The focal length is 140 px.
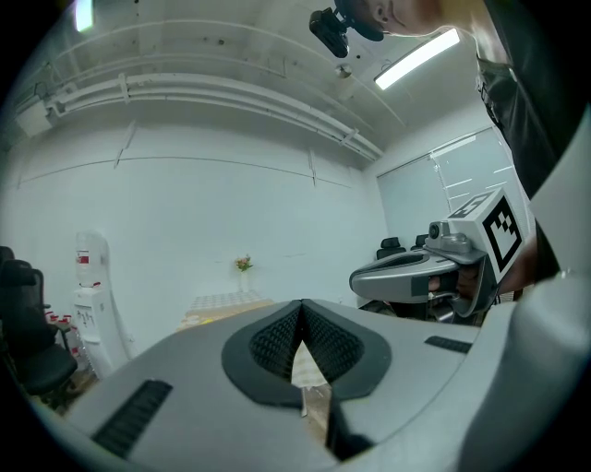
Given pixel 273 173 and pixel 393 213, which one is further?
pixel 393 213

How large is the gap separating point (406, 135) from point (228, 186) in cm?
285.0

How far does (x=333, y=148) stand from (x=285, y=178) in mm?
1341

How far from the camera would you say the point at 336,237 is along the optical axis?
6.384 feet

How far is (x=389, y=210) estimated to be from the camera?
2.17 meters

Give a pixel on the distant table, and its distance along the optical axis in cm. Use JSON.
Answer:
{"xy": [221, 305], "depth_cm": 88.1}

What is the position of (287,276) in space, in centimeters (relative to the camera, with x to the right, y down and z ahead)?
(-9.8, 45.1, 150.7)

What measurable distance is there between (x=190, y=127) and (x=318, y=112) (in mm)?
1547

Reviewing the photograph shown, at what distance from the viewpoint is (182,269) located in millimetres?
1033

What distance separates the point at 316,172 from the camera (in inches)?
76.95

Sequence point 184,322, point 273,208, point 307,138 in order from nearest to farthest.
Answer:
point 184,322 → point 273,208 → point 307,138

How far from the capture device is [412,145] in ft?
5.37

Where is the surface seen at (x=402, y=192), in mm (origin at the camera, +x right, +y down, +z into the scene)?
(1750, -722, 1934)

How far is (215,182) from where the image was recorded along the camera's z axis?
1270mm

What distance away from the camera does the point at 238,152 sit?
4.690ft

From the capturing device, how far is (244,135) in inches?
58.66

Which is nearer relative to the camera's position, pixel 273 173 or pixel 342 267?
pixel 273 173

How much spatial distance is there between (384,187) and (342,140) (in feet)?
3.73
